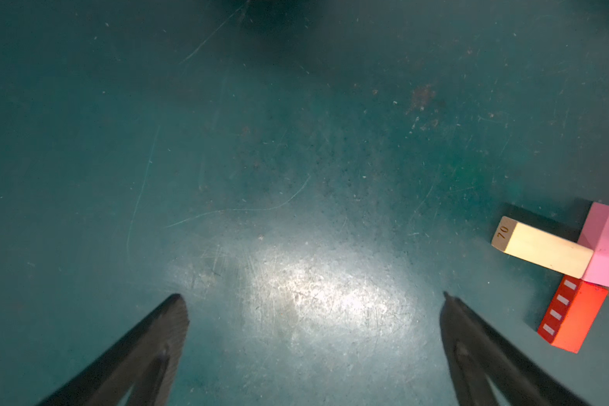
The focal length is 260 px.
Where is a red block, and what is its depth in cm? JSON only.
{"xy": [578, 298], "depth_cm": 20.7}
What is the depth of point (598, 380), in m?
0.238
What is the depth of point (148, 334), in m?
0.075
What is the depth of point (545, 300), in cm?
22.1
